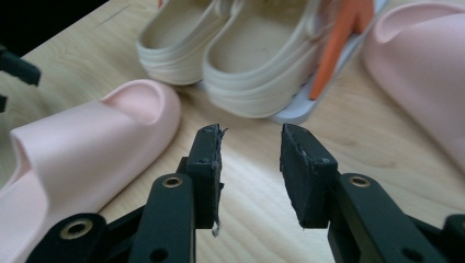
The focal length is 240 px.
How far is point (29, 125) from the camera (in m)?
0.195
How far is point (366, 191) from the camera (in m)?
0.067
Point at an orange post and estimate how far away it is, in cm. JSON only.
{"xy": [351, 16], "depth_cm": 20.2}
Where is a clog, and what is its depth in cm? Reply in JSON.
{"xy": [188, 21], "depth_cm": 28.7}
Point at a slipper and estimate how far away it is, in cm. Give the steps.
Position in the image: (86, 148)
Opposite edges: (47, 117), (105, 203)
Apparent size = √((105 - 47)² + (203 - 117)²) = 104 px
Real size ≈ 9.1 cm
Distance from the camera = focal length · real size / apparent size = 240 · 9.1 / 104 = 21.0 cm
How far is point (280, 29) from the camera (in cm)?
24.4
